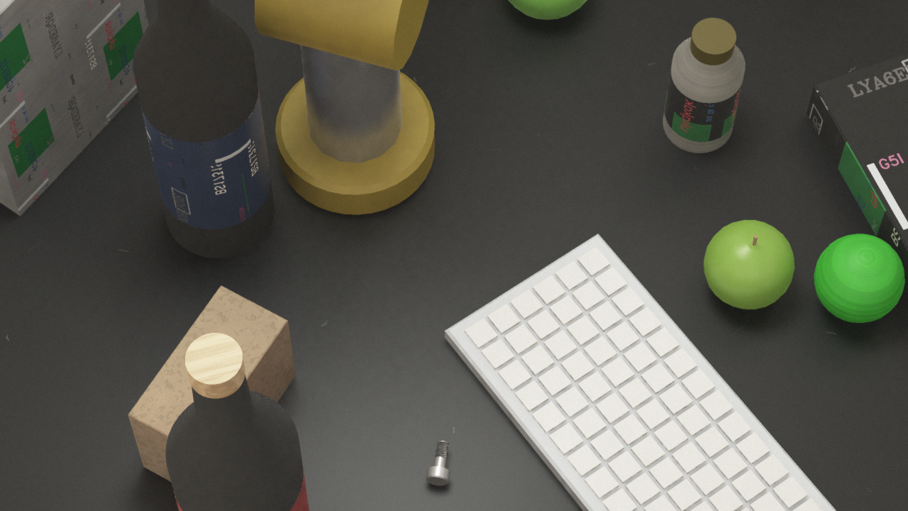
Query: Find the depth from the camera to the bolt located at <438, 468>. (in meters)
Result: 1.42
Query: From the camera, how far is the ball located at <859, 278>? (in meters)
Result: 1.44
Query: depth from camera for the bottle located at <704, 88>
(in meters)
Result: 1.48
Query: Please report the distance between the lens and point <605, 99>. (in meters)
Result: 1.57
